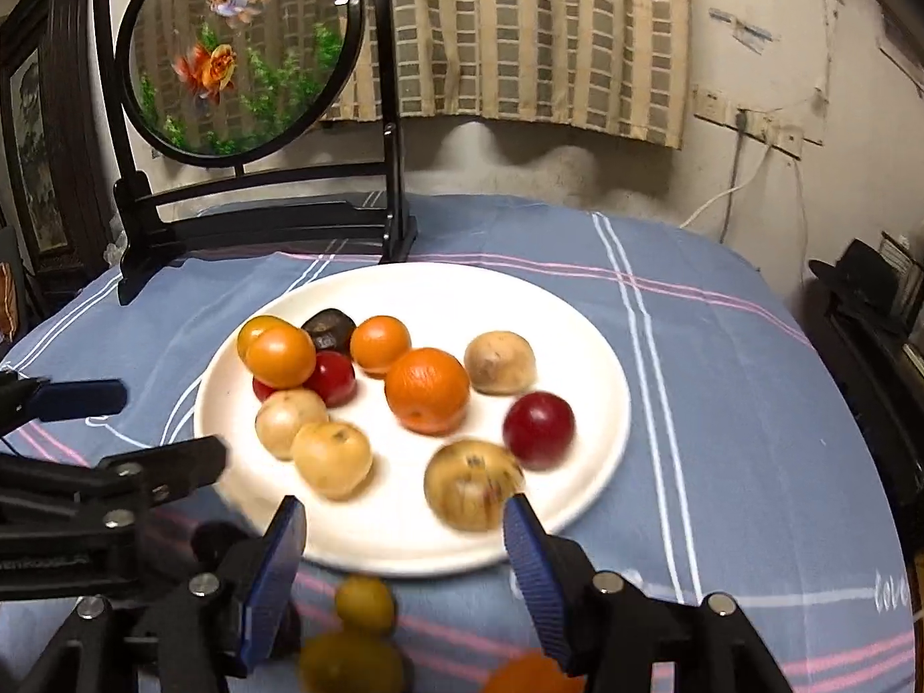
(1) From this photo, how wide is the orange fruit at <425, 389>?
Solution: Maybe 0.045 m.
